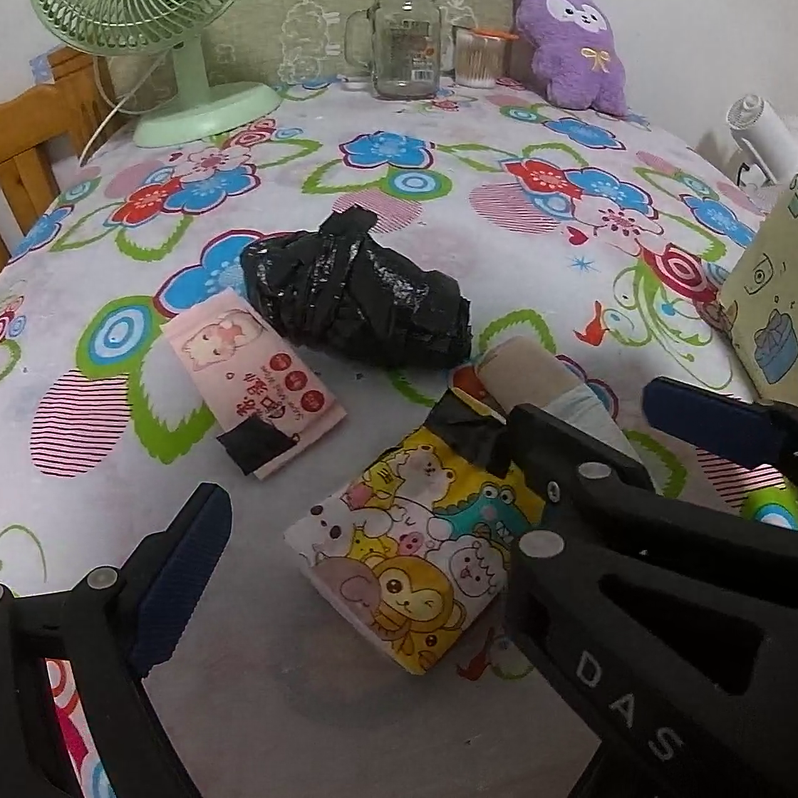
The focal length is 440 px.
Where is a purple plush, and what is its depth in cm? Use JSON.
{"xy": [576, 47], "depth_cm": 38.3}
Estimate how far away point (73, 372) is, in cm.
17.4
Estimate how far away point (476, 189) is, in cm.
27.0
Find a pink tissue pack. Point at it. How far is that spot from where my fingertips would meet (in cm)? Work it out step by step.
Where the fingertips would meet: at (383, 483), depth ≈ 13.1 cm
Pink tissue pack: at (255, 382), depth ≈ 15.8 cm
Ahead = object depth − fingertip depth = 15.8 − 13.1 = 2.7 cm
Right of the fingertips ≈ -4.7 cm
Down from the fingertips ≈ -3.0 cm
Straight-line distance = √(ahead² + right² + down²) = √(2.7² + (-4.7)² + (-3.0)²) = 6.2 cm
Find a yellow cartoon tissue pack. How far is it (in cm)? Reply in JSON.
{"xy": [415, 546], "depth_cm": 10.5}
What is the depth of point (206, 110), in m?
0.365
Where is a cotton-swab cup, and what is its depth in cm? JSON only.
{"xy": [479, 58], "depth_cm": 43.3}
